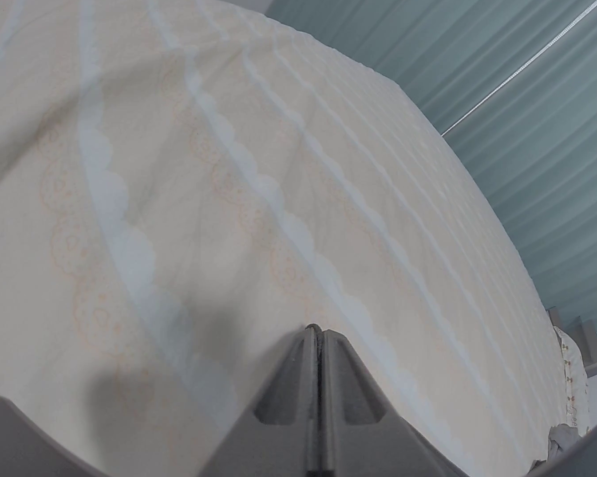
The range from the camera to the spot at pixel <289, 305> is 10.4 cm.
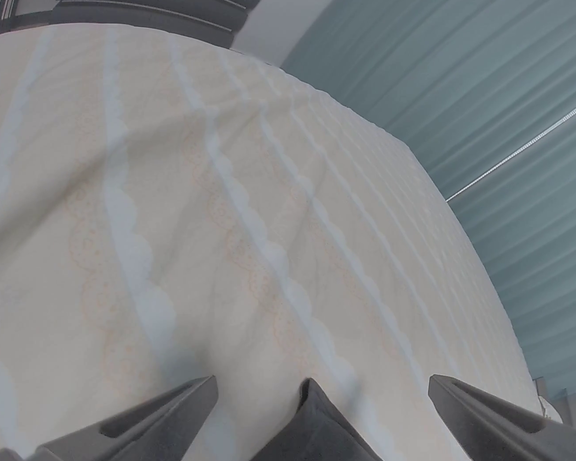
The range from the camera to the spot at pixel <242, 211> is 14.9 cm.
